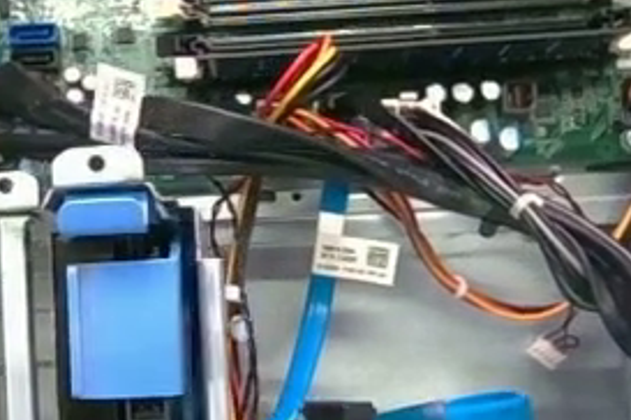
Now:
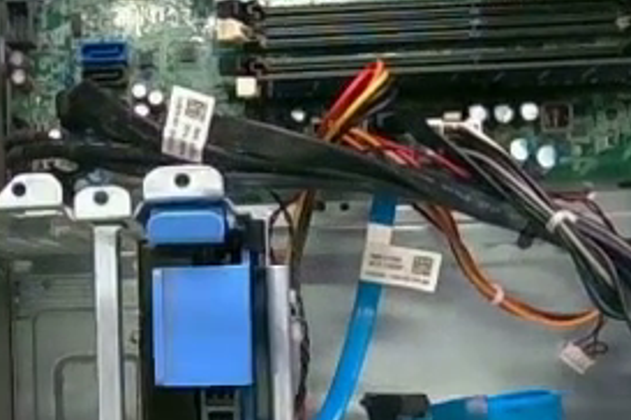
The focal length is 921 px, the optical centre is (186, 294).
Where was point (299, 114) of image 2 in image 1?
[244, 97]
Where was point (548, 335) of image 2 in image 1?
[517, 330]
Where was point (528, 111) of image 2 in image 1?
[489, 91]
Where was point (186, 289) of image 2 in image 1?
[106, 287]
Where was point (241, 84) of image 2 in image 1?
[180, 65]
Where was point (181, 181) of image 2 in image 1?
[95, 164]
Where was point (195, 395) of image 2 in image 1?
[119, 408]
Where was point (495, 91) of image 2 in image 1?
[454, 68]
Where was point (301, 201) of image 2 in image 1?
[245, 190]
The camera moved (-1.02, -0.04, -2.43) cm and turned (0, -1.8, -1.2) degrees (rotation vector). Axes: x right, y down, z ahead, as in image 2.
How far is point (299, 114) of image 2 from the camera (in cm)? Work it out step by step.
In image 1: (244, 97)
Lens distortion: small
Without the rotation = (244, 97) rotated by (0, 1.8, 1.2) degrees = (277, 98)
Shift in x = 277 - 299 = -22 px
Pixels from centre = 277 - 186 = 91 px
Depth = (focal length * move right - pixels from centre * move ahead) / shift = (921 * (-1.02) - 91 * (-2.43)) / (-22) = (-939.42 - (-221.13)) / (-22) = -718.29 / (-22) = 32.6 cm
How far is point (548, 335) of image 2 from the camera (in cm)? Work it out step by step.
In image 1: (517, 330)
Lens distortion: small
Without the rotation = (517, 330) rotated by (0, 1.8, 1.2) degrees = (549, 338)
Shift in y = 338 - 335 = 3 px, too small to triangulate
Depth ~ 34.4 cm
